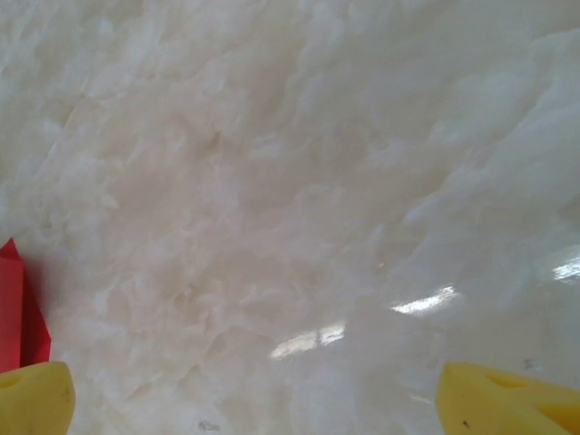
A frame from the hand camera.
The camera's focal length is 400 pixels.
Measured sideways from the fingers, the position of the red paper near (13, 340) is 0.169 m left.
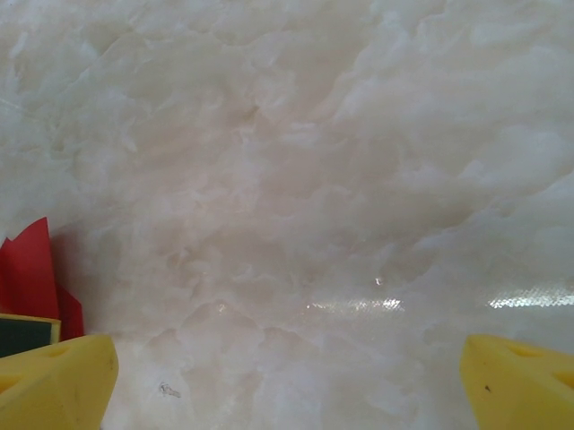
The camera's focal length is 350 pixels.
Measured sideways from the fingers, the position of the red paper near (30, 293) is 0.158 m left.
